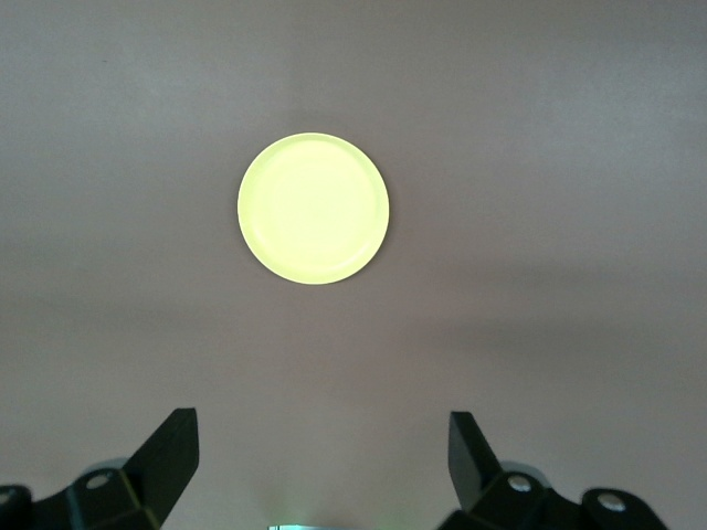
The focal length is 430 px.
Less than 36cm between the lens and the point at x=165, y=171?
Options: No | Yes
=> No
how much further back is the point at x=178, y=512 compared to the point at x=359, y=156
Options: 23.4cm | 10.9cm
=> 10.9cm
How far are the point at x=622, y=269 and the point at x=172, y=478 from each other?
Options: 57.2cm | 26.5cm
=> 57.2cm
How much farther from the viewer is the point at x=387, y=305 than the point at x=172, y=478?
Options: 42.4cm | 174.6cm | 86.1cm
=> 42.4cm
